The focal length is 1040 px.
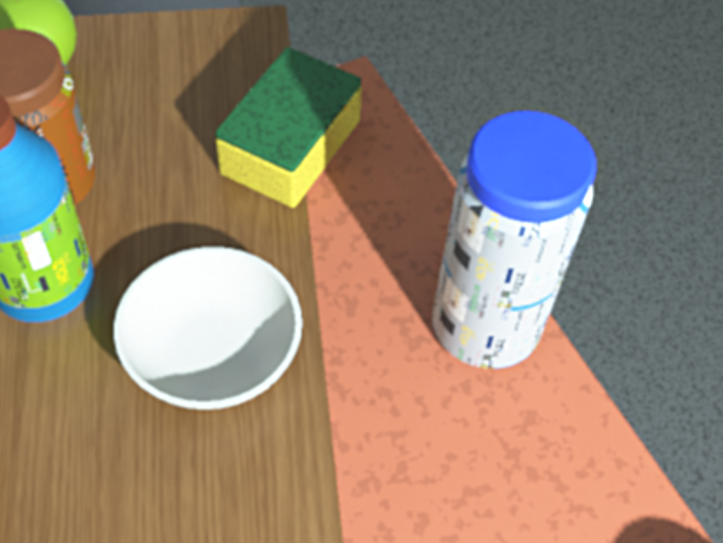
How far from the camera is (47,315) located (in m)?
0.587

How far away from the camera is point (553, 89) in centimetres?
193.9

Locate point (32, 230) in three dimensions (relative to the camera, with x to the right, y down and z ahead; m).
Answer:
(-0.167, -0.021, 0.526)

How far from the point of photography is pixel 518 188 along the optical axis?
1.533 feet

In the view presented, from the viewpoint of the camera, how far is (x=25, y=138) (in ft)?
1.680

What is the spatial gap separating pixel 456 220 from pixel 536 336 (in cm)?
10.0

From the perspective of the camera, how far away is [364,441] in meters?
0.558

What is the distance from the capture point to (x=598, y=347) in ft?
5.357

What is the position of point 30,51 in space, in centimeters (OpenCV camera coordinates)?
(-18.1, -12.0, 56.7)

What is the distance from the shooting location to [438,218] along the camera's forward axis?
644 mm

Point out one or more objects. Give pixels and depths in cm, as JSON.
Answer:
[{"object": "sponge", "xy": [289, 126], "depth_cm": 62.8}, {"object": "jar", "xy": [511, 235], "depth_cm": 47.9}, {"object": "bottle", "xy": [14, 211], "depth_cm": 51.0}, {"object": "bowl", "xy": [207, 328], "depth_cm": 58.8}]

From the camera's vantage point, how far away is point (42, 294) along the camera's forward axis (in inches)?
22.42
